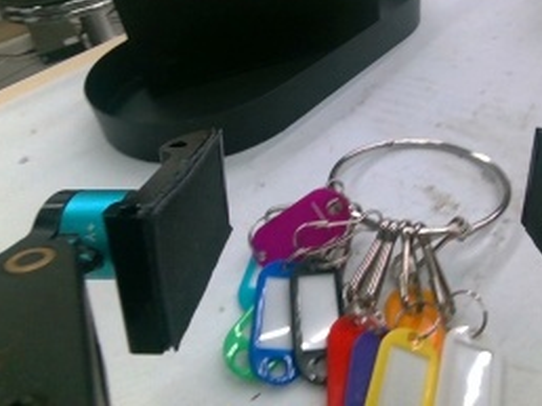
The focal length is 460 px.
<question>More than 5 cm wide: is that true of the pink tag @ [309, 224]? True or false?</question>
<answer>false</answer>
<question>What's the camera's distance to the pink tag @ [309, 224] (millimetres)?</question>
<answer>195 mm</answer>
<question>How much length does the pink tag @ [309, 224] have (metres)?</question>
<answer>0.044 m</answer>
